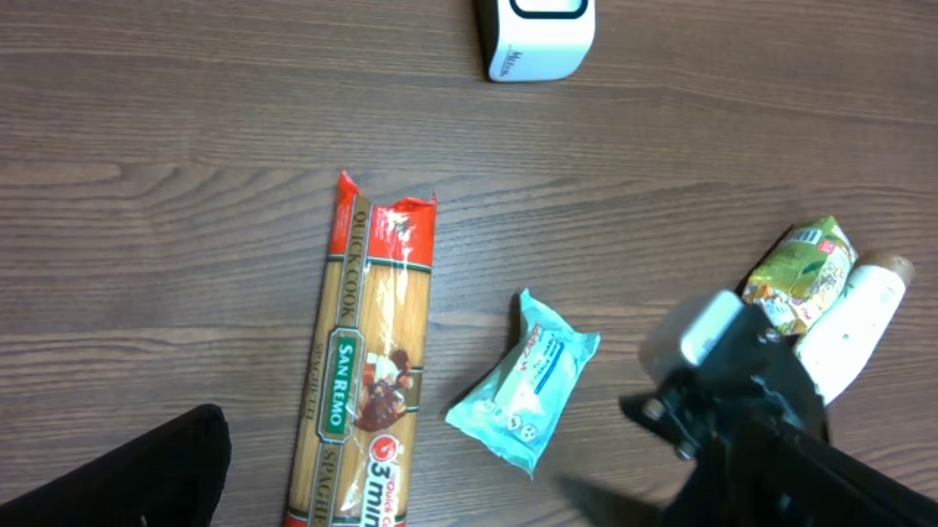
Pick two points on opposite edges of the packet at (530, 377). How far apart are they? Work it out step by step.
Actual span ≈ 12.1 cm
Edge pixels: (488, 447), (565, 321)
Apparent span = sqrt((565 - 488)^2 + (447 - 321)^2) = 148 px
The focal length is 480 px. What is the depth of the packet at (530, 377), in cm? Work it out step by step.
Depth = focal length * actual span / apparent span = 480 * 12.1 / 148 = 39.2 cm
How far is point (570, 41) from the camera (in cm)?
40.4
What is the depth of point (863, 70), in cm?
57.6
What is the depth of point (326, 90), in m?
0.401
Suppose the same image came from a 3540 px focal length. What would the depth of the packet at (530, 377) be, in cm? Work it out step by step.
Depth = focal length * actual span / apparent span = 3540 * 12.1 / 148 = 289.4 cm
